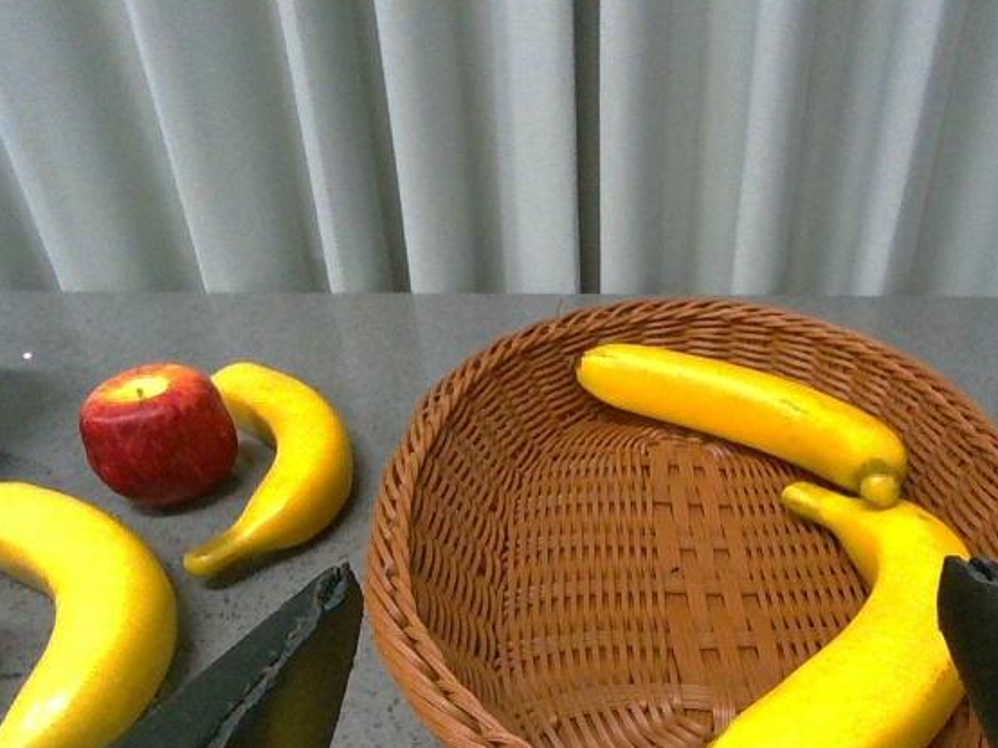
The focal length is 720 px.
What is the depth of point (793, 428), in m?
0.35
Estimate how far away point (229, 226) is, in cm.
64.1
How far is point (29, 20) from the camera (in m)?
0.56
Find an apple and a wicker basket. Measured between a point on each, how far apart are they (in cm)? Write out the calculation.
Apple: pixel (159, 435), depth ≈ 34.8 cm
Wicker basket: pixel (595, 581), depth ≈ 31.4 cm
Offset in the image plane ≈ 22.1 cm
Depth offset = 34.8 − 31.4 = 3.4 cm
Total distance = √(offset in the image plane² + depth offset²) = √(22.1² + 3.4²) = 22.4 cm
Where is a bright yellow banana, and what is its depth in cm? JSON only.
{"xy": [299, 498], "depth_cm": 34.1}
